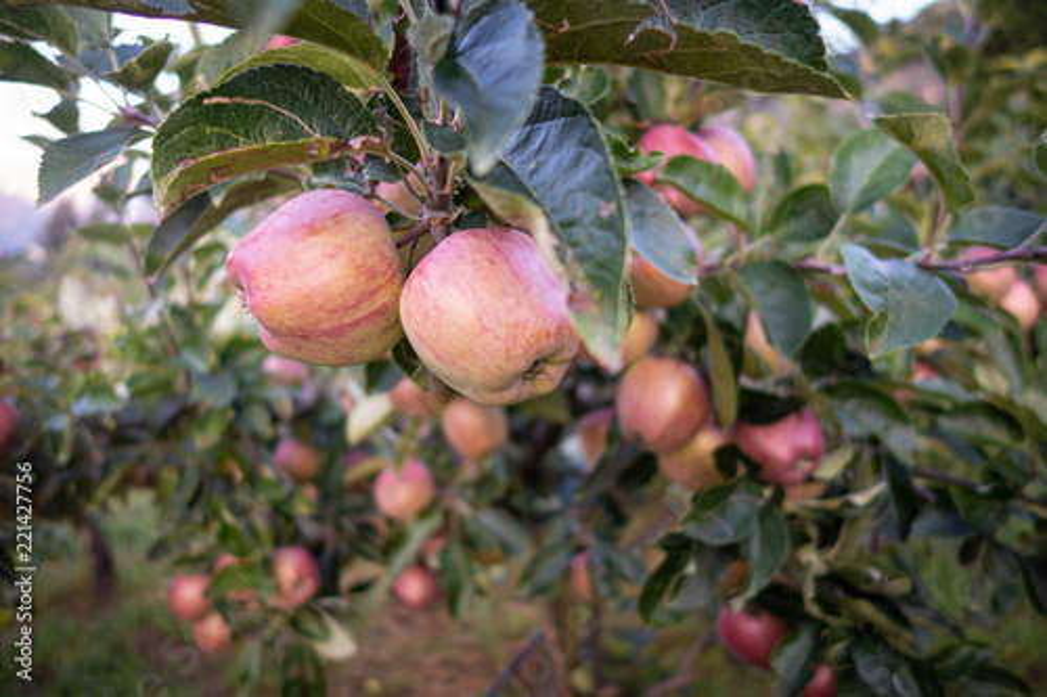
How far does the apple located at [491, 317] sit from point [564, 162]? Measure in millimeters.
69

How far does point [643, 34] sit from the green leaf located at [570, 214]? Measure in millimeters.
83

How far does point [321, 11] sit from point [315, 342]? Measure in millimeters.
134

